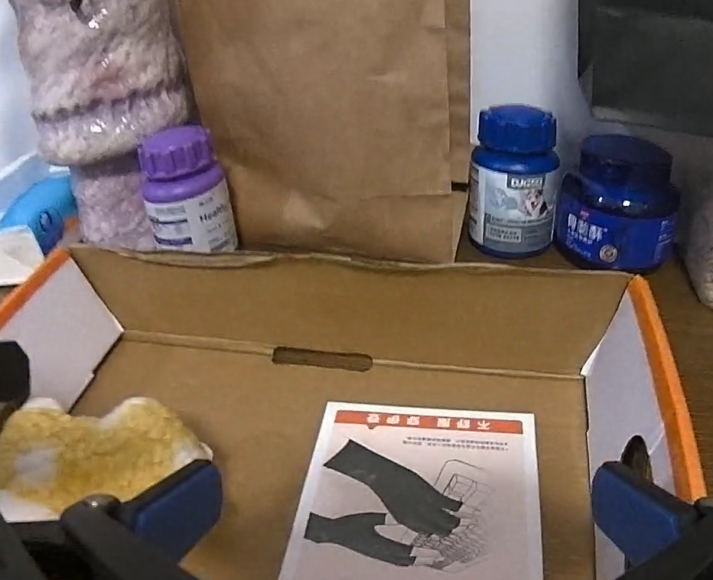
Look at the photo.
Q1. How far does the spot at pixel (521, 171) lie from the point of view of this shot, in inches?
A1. 14.1 inches

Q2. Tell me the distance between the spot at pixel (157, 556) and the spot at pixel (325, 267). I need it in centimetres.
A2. 22.1 centimetres

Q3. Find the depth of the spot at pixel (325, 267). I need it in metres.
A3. 0.285 metres

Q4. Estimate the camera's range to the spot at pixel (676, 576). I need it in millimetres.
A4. 59 millimetres

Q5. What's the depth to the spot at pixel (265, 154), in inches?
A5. 15.7 inches

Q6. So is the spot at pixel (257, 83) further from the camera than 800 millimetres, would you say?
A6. no

